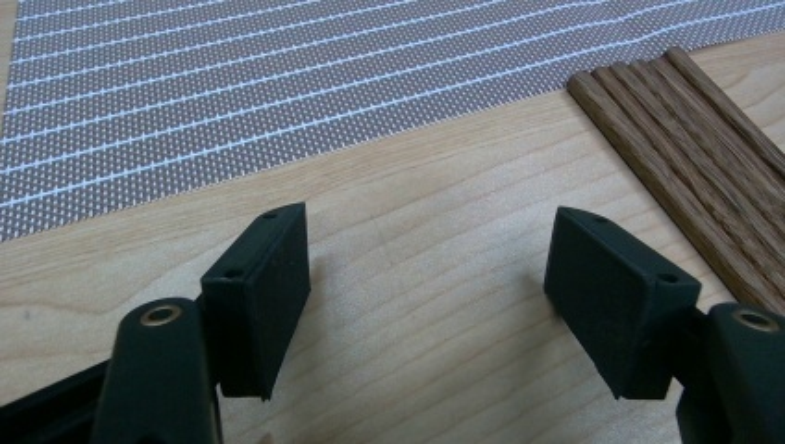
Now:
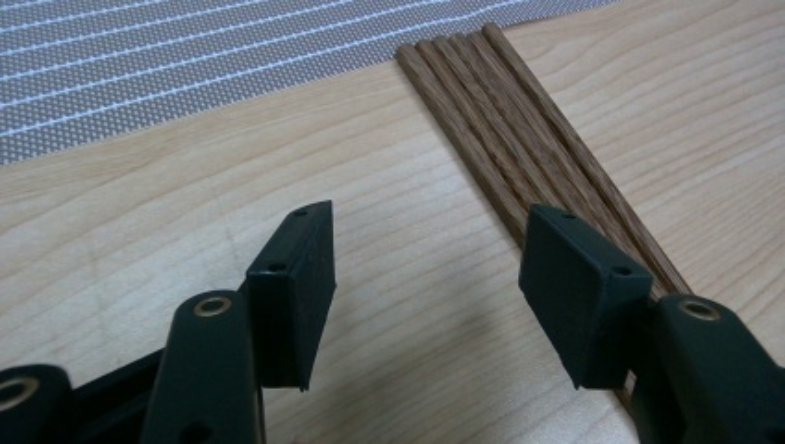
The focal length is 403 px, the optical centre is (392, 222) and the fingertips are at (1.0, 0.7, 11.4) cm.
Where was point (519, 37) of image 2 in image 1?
[703, 64]
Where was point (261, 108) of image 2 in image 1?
[423, 141]
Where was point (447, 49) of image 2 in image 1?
[629, 77]
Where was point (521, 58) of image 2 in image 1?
[719, 87]
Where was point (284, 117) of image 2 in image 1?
[449, 152]
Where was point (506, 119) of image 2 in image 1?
[717, 162]
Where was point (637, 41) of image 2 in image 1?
out of view
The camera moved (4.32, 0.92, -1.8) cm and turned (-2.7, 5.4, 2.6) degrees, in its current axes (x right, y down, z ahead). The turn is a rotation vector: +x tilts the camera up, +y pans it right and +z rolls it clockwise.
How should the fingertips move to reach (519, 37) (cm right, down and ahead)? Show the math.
Same point in image 1: (703, 64)
Lens distortion: small
Without the rotation = (703, 64) rotated by (2.7, -5.4, -2.6) degrees = (644, 40)
Parallax in x = 644 - 519 = 125 px
Pixels from centre = 644 - 392 = 252 px
Depth = (focal length * move right - pixels from centre * move ahead) / parallax = (403 * 4.32 - 252 * (-1.8)) / 125 = (1740.96 - (-453.6)) / 125 = 2194.56 / 125 = 17.6 cm
Right of the camera = (x - centre x) * depth / focal length = (519 - 392) * 17.6 / 403 = 5.5 cm
Down from the camera = (y - centre y) * depth / focal length = (37 - 222) * 17.6 / 403 = -8.1 cm
From the fingertips = (right, down, depth) - fingertips = (5.5, -8.1, 17.6) - (1.0, 0.7, 11.4) = (4.5, -8.8, 6.2) cm
Between the fingers? no
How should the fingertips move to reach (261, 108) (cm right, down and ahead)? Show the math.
Same point in image 1: (423, 141)
Lens distortion: small
Without the rotation = (423, 141) rotated by (2.7, -5.4, -2.6) degrees = (381, 121)
Parallax in x = 381 - 261 = 120 px
Pixels from centre = 381 - 392 = -11 px
Depth = (focal length * move right - pixels from centre * move ahead) / parallax = (403 * 4.32 - (-11) * (-1.8)) / 120 = (1740.96 - 19.8) / 120 = 1721.16 / 120 = 14.3 cm
Right of the camera = (x - centre x) * depth / focal length = (261 - 392) * 14.3 / 403 = -4.6 cm
Down from the camera = (y - centre y) * depth / focal length = (108 - 222) * 14.3 / 403 = -4.0 cm
From the fingertips = (right, down, depth) - fingertips = (-4.6, -4.0, 14.3) - (1.0, 0.7, 11.4) = (-5.6, -4.7, 2.9) cm
Between the fingers? no
